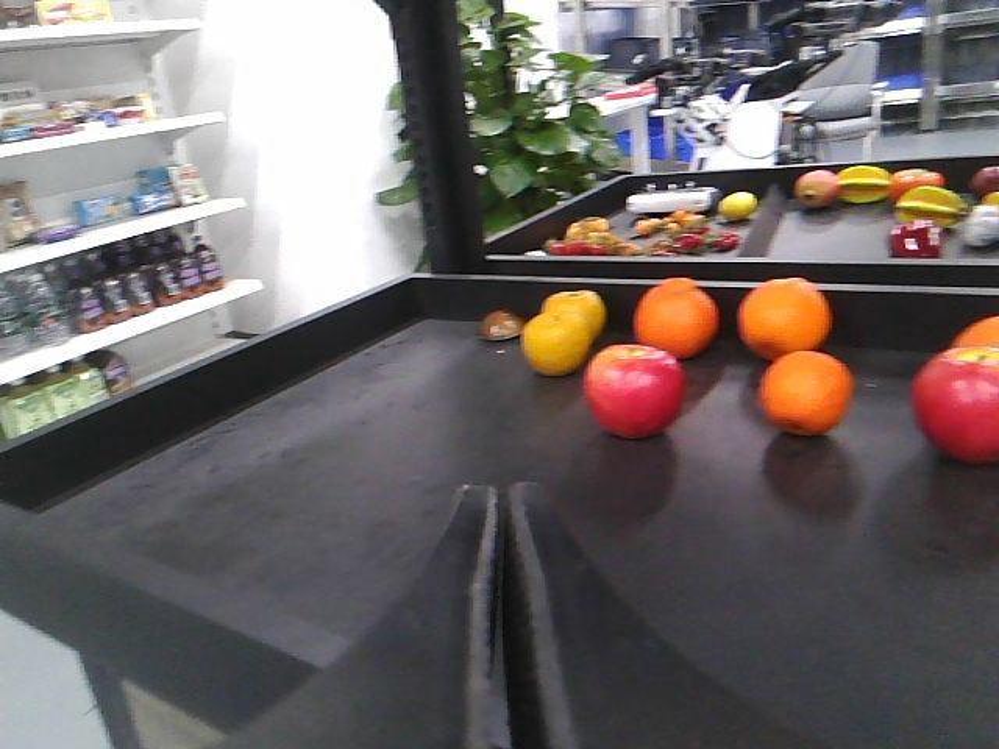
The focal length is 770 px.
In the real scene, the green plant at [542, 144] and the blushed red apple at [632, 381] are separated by 1.913 m, point to point.
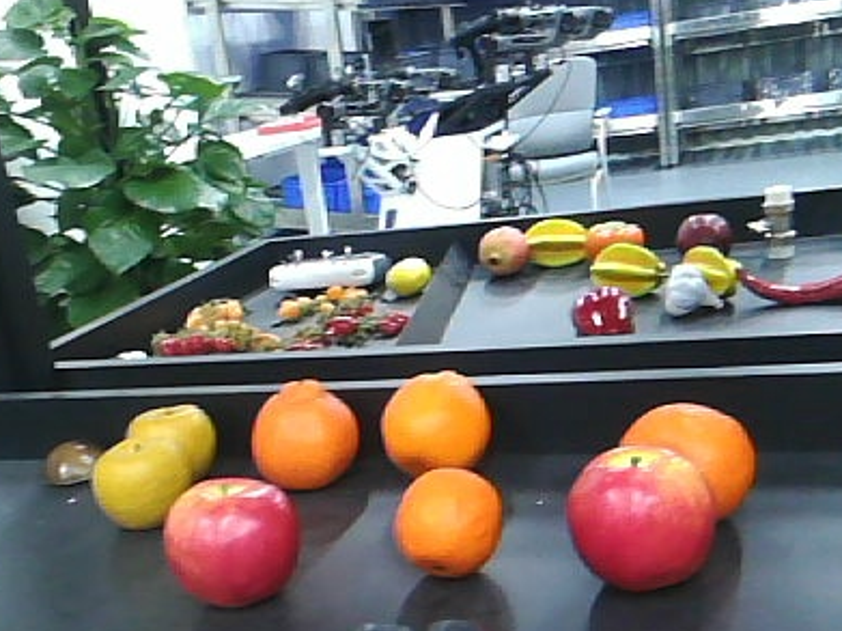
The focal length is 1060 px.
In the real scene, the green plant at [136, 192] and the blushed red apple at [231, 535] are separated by 1.932 m, point to point.
